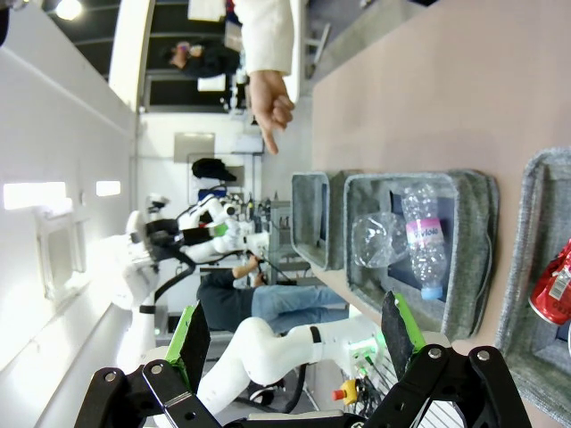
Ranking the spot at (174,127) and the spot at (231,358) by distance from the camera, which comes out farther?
the spot at (174,127)

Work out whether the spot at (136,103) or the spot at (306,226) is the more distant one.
the spot at (136,103)

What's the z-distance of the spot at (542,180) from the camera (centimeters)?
about 23.4 cm

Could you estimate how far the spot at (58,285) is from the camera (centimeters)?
about 240.4 cm

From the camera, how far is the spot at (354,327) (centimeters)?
about 91.4 cm

